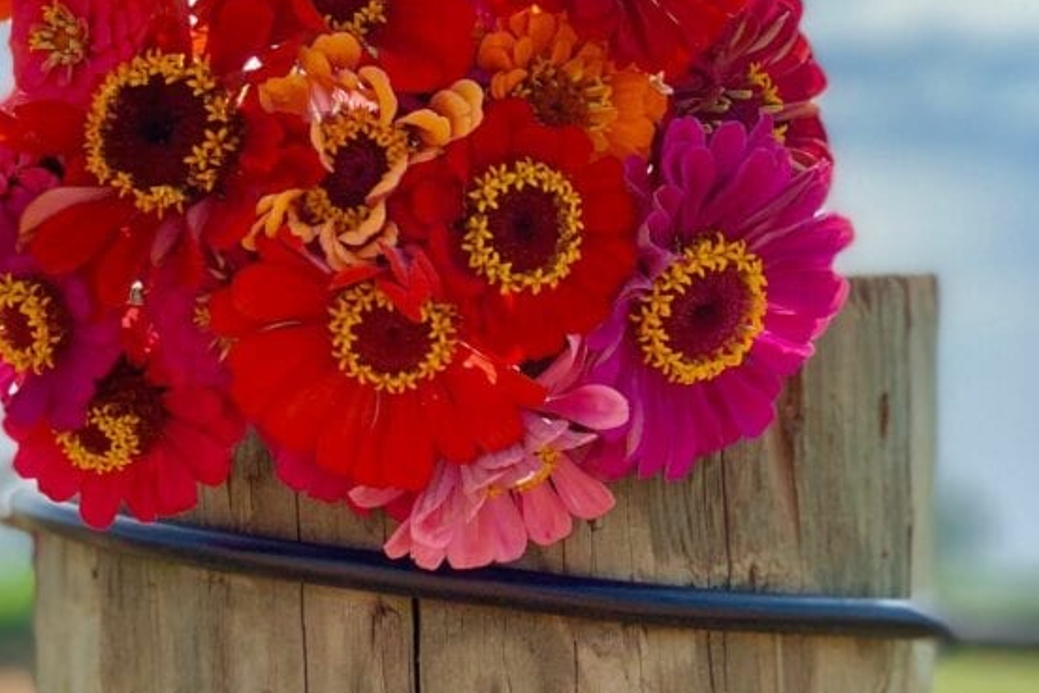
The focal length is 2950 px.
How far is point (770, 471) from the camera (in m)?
0.586
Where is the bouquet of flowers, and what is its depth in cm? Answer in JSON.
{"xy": [390, 138], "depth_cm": 54.6}
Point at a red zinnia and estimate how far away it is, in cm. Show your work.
Pixel: (366, 370)
Edge pixels: (211, 306), (520, 432)
Size in the image = sqrt((520 - 211)^2 + (432 - 306)^2) = 334 px
Actual size: about 6.2 cm
Depth = focal length * actual size / size in the image = 2950 * 6.2 / 334 = 54.8 cm
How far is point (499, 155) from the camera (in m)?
0.552
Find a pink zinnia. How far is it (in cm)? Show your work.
Pixel: (721, 294)
Edge pixels: (663, 473), (772, 128)
Size in the image = sqrt((772 - 663)^2 + (473 - 128)^2) = 362 px
Actual size: about 6.9 cm
Depth = focal length * actual size / size in the image = 2950 * 6.9 / 362 = 56.2 cm
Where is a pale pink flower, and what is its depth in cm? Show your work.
Pixel: (511, 483)
Edge pixels: (390, 558), (625, 400)
Size in the image = sqrt((625 - 390)^2 + (558 - 400)^2) = 283 px
Actual size: about 5.4 cm
Depth = focal length * actual size / size in the image = 2950 * 5.4 / 283 = 56.3 cm
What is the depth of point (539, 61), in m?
0.559
